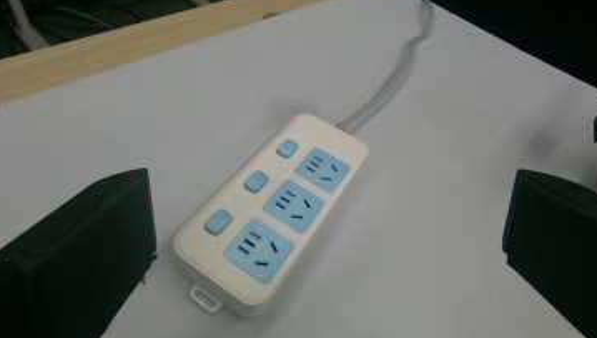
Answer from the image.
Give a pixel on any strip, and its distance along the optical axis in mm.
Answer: (271, 213), 248 millimeters
